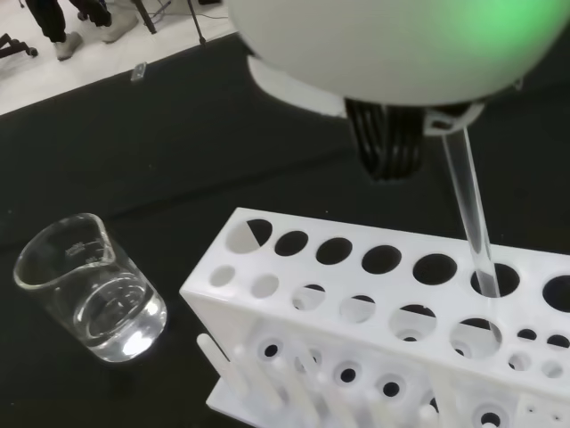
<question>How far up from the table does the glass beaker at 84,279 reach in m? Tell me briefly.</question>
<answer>Its top is 0.097 m up.</answer>
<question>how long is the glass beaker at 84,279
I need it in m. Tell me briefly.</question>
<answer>0.115 m or so.</answer>
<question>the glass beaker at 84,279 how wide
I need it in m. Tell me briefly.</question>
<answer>roughly 0.065 m</answer>
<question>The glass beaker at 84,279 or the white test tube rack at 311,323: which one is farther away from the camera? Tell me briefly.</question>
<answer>My answer is the glass beaker.</answer>
